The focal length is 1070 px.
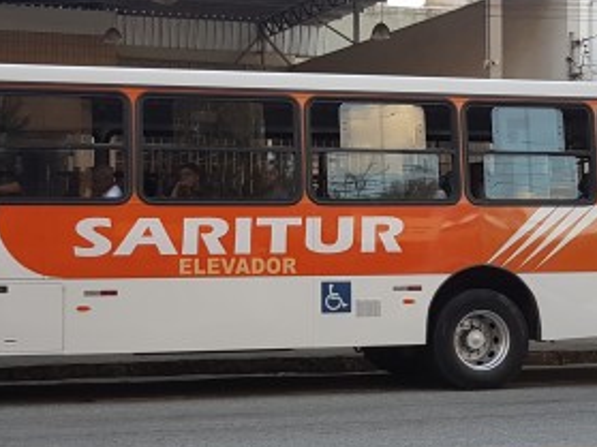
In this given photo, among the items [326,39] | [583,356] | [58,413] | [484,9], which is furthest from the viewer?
[326,39]

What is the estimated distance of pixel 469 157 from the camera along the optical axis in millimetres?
10775

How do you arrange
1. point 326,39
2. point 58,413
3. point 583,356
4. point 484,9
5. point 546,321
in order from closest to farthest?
point 58,413, point 546,321, point 583,356, point 484,9, point 326,39

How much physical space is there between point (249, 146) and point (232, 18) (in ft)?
63.7

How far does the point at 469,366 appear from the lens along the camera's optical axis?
10784 mm

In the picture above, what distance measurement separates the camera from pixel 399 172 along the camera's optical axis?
10.5m

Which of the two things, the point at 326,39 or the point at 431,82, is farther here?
the point at 326,39

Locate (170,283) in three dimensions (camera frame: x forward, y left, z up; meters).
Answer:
(9.77, 1.18, -0.55)

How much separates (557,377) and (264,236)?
168 inches

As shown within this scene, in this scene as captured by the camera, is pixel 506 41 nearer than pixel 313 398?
No

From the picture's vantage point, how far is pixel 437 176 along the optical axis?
10.7m

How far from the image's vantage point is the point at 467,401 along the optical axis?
10.1 meters

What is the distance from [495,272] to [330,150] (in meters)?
2.13

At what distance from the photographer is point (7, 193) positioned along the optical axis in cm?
936

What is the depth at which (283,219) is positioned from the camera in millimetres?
10120

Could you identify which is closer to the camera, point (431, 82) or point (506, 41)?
point (431, 82)

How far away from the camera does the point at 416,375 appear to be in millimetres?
11861

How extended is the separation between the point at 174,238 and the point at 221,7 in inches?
725

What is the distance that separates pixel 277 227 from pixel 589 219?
3299mm

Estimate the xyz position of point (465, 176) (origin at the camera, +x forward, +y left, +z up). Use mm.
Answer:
(10777, -1645, 471)

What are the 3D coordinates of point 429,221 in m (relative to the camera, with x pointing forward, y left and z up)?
(10.60, -1.27, 0.02)

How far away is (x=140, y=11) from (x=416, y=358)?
17.7m

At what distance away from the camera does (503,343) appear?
10921 millimetres
